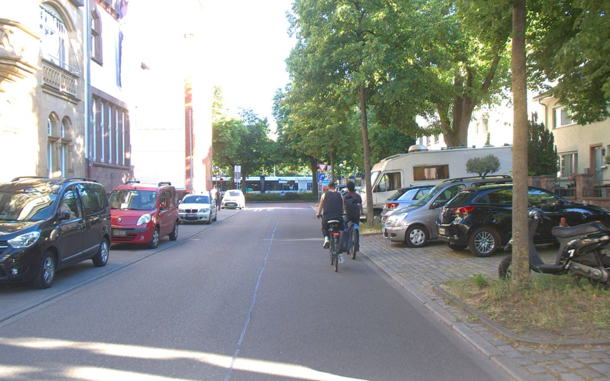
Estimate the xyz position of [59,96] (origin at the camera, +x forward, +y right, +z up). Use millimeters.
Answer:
(18076, -8076, 2949)

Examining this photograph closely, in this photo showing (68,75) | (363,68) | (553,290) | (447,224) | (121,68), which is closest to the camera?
(553,290)

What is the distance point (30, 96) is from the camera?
51.7ft

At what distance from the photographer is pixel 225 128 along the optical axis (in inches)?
2168

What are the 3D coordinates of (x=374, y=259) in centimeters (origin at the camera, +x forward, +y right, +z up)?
(1282, 161, -153)

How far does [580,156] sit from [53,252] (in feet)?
97.1

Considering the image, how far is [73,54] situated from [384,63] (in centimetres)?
1114

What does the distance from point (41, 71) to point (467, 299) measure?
1232cm

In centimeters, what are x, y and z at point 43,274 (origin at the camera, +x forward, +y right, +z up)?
(900, -427, -131)

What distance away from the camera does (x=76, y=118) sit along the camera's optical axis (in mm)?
19731

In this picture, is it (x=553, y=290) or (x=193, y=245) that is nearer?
(x=553, y=290)

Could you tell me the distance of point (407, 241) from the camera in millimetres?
14515

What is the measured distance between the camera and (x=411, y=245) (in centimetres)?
1445

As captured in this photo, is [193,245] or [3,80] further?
[193,245]

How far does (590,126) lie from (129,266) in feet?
87.7

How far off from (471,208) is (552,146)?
19194mm

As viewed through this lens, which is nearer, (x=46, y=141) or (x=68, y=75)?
(x=46, y=141)

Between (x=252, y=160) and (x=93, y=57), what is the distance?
4497 cm

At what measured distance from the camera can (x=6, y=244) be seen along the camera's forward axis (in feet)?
28.2

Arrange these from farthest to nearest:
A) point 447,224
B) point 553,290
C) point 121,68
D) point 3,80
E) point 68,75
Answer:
1. point 121,68
2. point 68,75
3. point 3,80
4. point 447,224
5. point 553,290

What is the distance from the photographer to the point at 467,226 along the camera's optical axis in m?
11.9

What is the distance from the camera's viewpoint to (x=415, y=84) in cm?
1957

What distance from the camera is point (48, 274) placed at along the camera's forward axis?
30.1 feet
